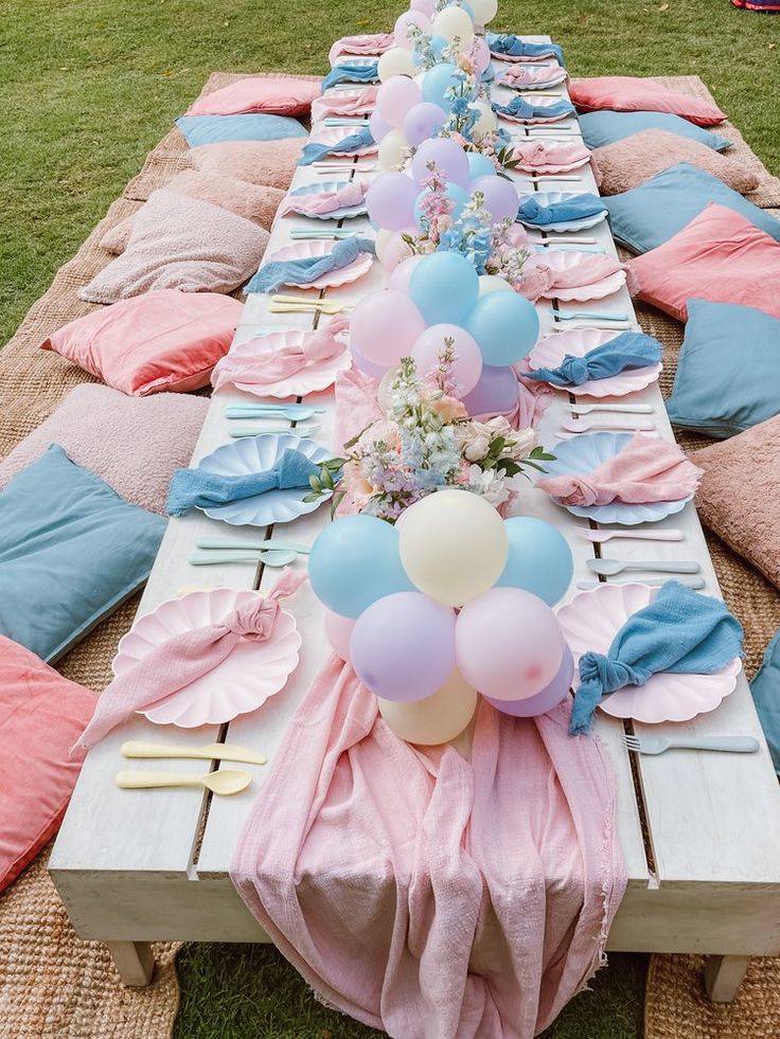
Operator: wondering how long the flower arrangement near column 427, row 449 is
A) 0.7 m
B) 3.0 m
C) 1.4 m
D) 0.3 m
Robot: D) 0.3 m
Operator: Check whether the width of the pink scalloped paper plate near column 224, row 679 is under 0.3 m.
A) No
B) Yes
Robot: B) Yes
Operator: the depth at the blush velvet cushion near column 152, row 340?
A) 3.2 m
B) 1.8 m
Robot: A) 3.2 m
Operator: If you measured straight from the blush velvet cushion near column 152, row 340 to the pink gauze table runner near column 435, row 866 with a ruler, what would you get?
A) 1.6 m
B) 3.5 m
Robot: A) 1.6 m
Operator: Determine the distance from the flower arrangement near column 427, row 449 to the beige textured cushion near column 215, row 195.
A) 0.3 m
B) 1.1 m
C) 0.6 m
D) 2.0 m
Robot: D) 2.0 m
